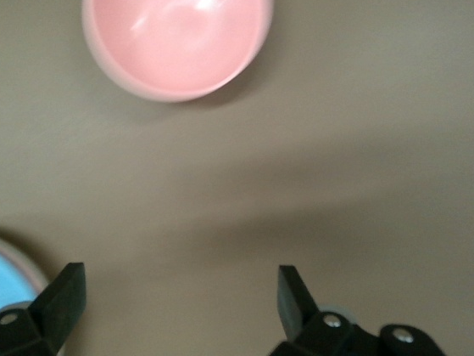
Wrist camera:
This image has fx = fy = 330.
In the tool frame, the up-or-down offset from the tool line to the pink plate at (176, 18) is 16.4cm up.
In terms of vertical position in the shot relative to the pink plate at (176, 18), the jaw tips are further down.
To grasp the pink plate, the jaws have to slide left.
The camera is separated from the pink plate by 29.2cm.
